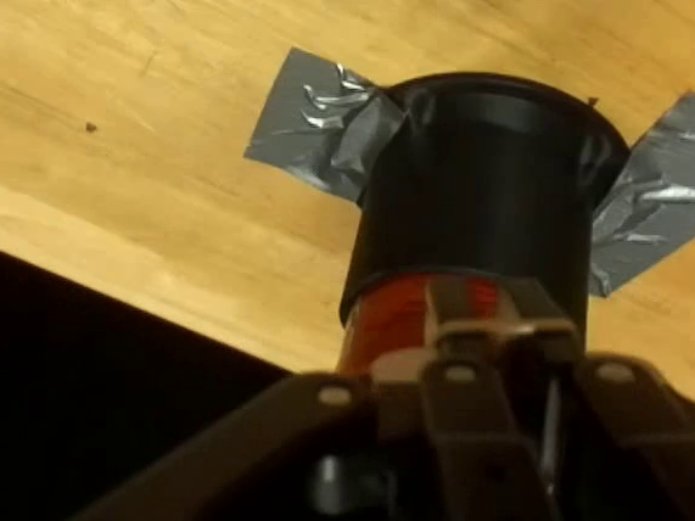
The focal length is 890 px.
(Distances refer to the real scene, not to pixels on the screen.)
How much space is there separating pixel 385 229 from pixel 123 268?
0.20 meters

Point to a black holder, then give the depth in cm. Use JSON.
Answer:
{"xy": [478, 192], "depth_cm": 27.5}

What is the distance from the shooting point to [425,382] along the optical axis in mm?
127

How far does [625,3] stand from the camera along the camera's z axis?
25.2 cm

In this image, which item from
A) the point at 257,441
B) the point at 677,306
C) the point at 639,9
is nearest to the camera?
the point at 257,441

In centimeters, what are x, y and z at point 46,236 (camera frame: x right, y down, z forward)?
(-14.7, -1.2, 43.2)

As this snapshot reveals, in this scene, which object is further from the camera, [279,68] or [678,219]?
[678,219]

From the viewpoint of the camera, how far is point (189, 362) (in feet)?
2.39

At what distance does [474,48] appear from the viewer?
27.7cm

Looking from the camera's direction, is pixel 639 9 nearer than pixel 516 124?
Yes

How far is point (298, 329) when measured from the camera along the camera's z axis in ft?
1.53

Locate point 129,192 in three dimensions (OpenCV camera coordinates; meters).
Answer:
(-0.095, -0.030, 0.386)

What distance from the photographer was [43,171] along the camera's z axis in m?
0.38

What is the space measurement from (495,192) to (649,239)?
96mm

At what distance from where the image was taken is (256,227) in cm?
39.1

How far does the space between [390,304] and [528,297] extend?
10.6cm

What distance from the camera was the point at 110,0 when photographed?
11.36 inches

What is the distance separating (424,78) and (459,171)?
0.114 ft
